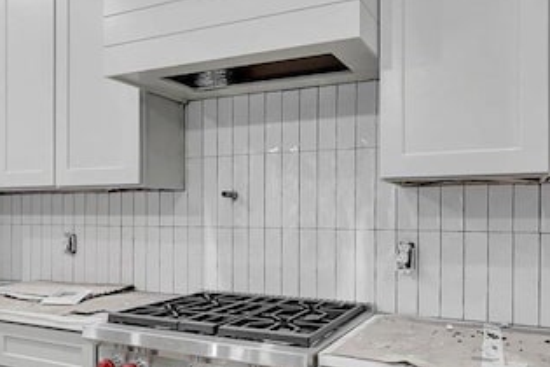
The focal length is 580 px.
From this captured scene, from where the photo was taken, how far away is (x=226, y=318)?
1.80 meters

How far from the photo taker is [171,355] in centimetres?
173

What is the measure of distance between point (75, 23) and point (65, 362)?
1381 mm

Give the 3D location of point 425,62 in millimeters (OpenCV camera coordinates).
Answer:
(437, -354, 1771)

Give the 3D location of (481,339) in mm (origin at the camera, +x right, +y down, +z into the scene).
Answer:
(595, 458, 1704)

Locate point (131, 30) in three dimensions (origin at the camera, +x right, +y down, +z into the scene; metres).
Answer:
(-0.50, -0.53, 2.01)

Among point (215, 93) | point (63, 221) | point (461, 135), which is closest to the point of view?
point (461, 135)

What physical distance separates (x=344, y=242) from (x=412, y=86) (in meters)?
0.65

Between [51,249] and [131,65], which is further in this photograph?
[51,249]

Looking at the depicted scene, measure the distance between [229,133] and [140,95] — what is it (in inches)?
15.5

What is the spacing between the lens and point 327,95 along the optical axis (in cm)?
223

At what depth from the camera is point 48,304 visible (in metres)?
2.14

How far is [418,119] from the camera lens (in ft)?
5.81

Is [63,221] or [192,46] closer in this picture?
[192,46]

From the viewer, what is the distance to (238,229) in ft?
7.75

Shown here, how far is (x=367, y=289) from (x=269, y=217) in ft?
1.56

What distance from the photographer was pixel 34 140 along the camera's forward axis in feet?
8.21

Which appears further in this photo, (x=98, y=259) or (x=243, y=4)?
(x=98, y=259)

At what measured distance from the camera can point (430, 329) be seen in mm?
1849

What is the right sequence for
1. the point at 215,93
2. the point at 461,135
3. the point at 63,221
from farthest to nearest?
the point at 63,221
the point at 215,93
the point at 461,135

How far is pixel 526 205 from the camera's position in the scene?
6.29 feet

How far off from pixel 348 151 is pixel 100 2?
117 centimetres

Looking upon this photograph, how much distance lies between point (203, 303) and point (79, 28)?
4.12ft
